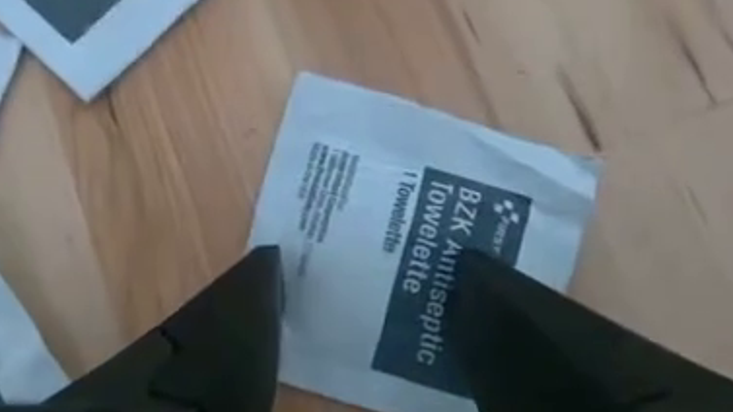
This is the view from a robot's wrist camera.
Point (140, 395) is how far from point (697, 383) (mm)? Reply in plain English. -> 54 millimeters or so.
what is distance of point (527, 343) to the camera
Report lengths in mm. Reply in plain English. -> It's 81 millimeters away.
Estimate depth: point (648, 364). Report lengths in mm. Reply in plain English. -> Roughly 70 millimeters.
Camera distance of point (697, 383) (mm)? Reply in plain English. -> Close to 66 millimeters.
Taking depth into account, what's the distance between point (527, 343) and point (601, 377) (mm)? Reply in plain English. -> The distance is about 14 millimeters.
